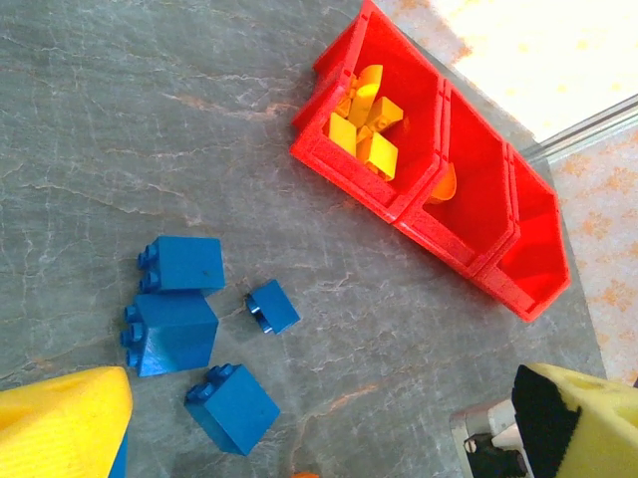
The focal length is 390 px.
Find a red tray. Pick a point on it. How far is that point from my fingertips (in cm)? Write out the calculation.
Where the fingertips would meet: pixel (319, 384), depth: about 9.4 cm
Red tray: pixel (344, 169), depth: about 33.5 cm
Forward = object depth - fingertip depth = 33.5 - 9.4 = 24.1 cm
Right of the fingertips: about 2.5 cm
Down from the fingertips: about -9.5 cm
Total distance = sqrt(forward^2 + right^2 + down^2) = sqrt(24.1^2 + 2.5^2 + (-9.5)^2) = 26.0 cm
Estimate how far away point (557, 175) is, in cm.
84.1
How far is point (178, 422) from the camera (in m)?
0.23
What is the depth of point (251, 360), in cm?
26.7
